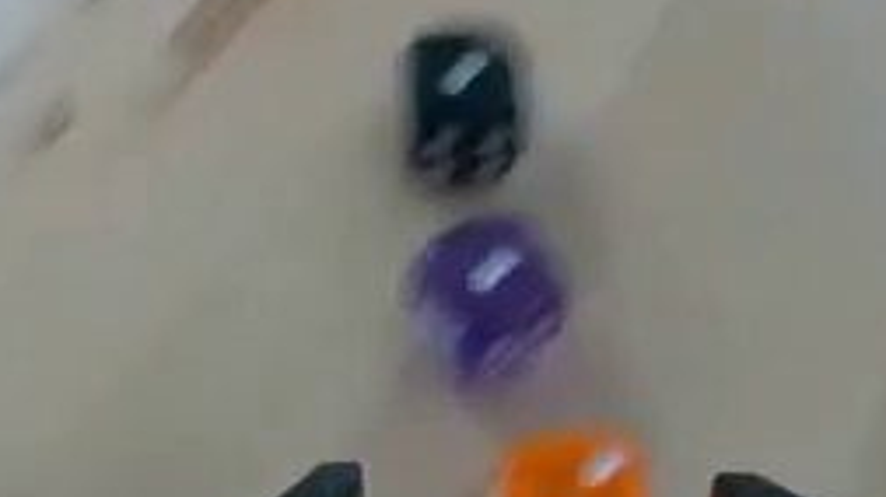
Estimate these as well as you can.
The longest side of the black die at (464, 68) is approximately 2 centimeters.
From the viewpoint of this photo, the purple die at (485, 281) is 12 centimeters away.
